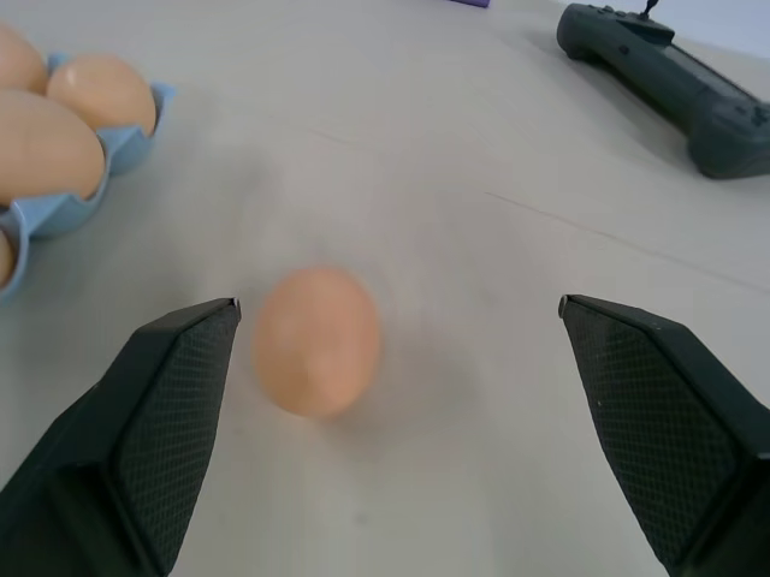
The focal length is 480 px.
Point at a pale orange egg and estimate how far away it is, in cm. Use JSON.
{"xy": [317, 335], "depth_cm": 14.4}
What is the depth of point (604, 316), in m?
0.086
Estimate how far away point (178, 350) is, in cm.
7.0
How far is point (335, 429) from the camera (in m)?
0.149
